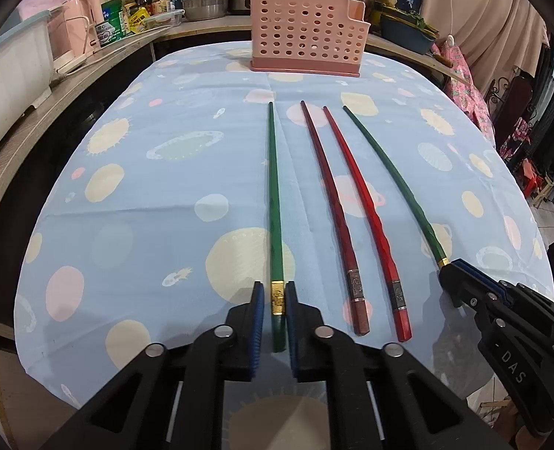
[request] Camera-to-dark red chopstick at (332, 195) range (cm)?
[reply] Around 16.5 cm
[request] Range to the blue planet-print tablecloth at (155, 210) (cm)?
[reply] Around 15.3 cm
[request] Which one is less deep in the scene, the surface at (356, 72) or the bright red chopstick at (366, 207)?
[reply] The bright red chopstick at (366, 207)
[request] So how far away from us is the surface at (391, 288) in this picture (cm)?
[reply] Around 12.9 cm
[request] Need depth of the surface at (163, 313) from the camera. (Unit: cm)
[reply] Around 11.6 cm
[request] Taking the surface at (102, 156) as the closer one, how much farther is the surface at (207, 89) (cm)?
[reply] Around 7.0 cm
